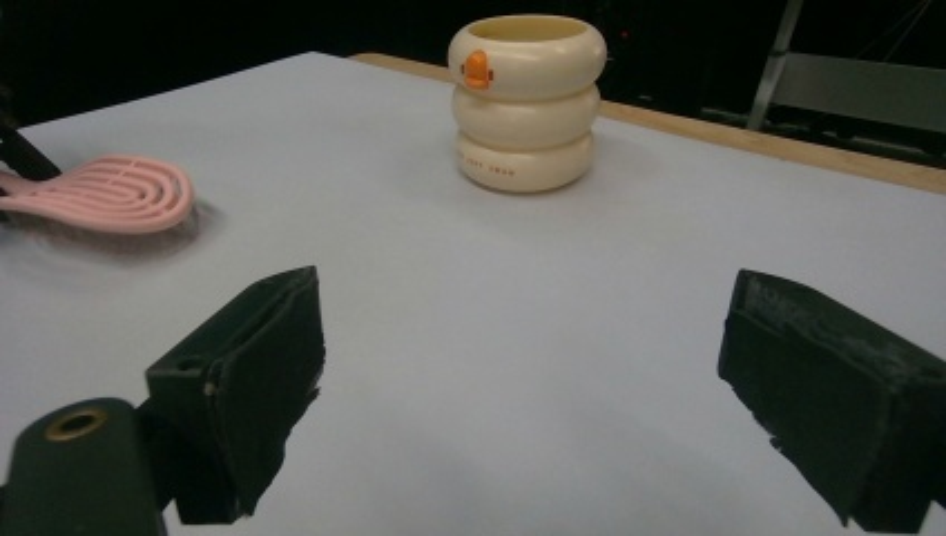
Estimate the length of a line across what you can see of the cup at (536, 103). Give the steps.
Real span ~ 9.5 cm
Edge pixels: (454, 103), (599, 103)
Apparent span = 599 - 454 = 145 px
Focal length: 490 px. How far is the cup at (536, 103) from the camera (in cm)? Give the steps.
Distance from the camera = focal length * real span / apparent span = 490 * 9.5 / 145 = 32.1 cm
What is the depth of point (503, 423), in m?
0.195
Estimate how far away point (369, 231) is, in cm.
31.0
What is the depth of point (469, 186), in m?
0.352
